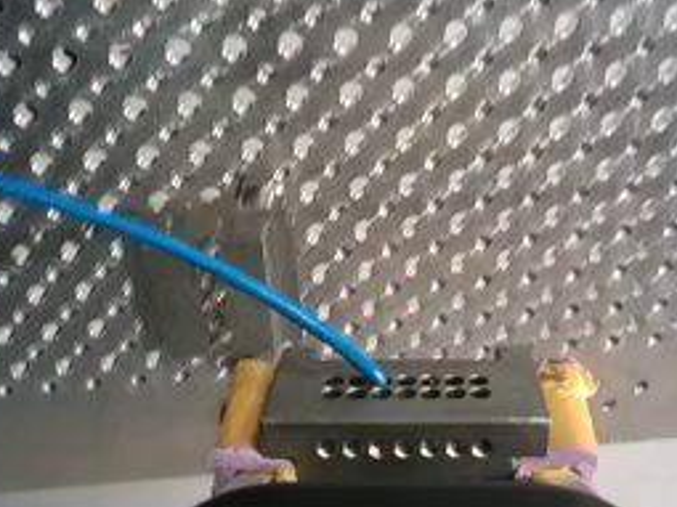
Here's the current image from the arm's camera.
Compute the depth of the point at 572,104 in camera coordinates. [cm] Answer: 30.4 cm
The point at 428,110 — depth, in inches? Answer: 12.1 in
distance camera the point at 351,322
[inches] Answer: 14.1 in
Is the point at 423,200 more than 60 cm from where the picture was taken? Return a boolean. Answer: false
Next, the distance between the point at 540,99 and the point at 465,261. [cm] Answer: 7.7 cm
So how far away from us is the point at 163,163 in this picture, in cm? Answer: 31.9 cm
